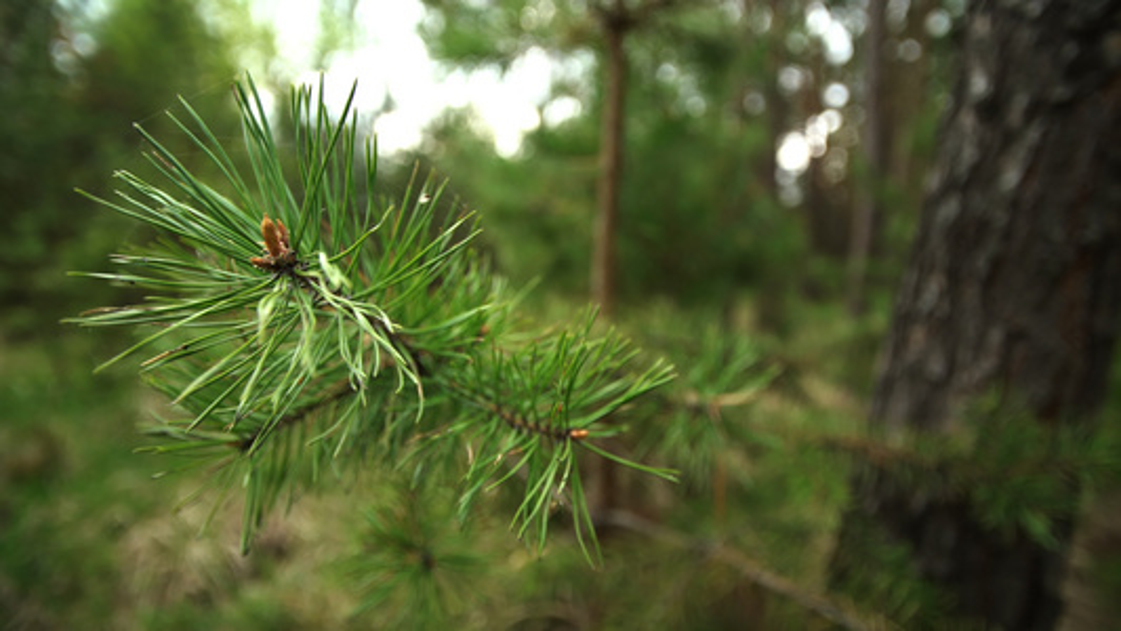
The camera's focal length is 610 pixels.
Is point (215, 217) farther from the camera than the slender tree trunk at (610, 160)?
Answer:
no
Estimate depth: point (1056, 266). Report lengths in feet. No need to be exact.
Answer:
about 6 ft
What depth would a depth sensor at the camera report for point (947, 242)? Report lengths in feet. No need to be exact.
Answer:
about 6 ft
I want to know how far point (981, 209) is from the camera. Report lengths in feet. No need to be exact.
Answer:
about 6 ft
